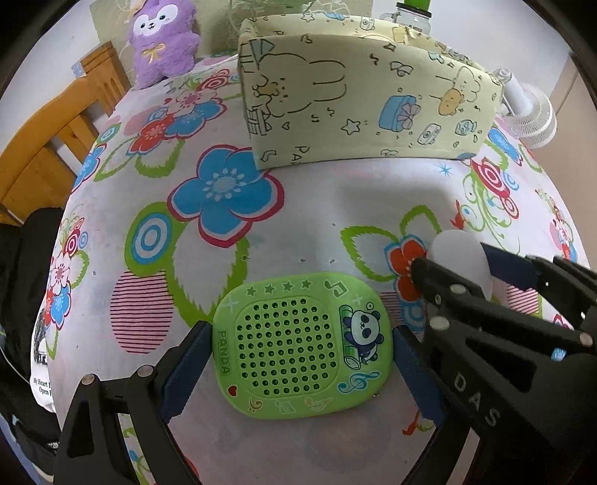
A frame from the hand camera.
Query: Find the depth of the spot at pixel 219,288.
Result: 12.5 cm
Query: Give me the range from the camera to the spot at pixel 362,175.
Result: 15.6 cm
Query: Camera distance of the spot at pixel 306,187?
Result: 15.1 cm
